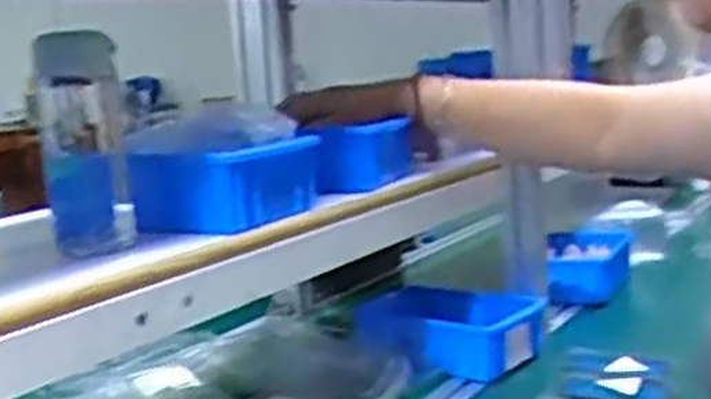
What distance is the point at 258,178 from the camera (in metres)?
0.746

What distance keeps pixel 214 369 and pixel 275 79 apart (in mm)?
465

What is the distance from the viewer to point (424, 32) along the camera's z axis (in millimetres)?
1218

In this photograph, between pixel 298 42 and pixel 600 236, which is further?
pixel 600 236

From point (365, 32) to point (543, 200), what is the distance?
1.399 ft

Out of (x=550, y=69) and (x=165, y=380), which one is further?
(x=550, y=69)

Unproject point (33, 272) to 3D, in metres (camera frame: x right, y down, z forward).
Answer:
(-0.238, 0.054, 0.693)

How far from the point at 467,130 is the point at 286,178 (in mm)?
339

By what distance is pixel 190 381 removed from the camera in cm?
99.2

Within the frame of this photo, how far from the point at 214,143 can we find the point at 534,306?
514mm

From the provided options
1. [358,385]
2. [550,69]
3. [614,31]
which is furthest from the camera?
[614,31]

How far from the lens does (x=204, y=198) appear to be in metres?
0.745

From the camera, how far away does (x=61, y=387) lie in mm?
1035

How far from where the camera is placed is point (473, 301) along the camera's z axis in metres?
1.158

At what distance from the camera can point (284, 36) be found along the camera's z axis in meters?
1.300

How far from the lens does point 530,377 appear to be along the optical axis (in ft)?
3.290

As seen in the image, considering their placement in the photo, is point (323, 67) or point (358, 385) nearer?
point (358, 385)

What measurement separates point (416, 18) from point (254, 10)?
0.230m

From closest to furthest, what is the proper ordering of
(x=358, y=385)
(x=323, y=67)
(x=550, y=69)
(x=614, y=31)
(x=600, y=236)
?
(x=358, y=385) → (x=550, y=69) → (x=323, y=67) → (x=600, y=236) → (x=614, y=31)

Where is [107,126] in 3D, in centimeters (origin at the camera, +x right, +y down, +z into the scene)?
(-17.3, -5.1, 65.4)

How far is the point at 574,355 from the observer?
3.550 ft

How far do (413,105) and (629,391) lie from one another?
366 millimetres

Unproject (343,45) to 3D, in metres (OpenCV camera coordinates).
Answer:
(-0.017, -0.210, 1.286)
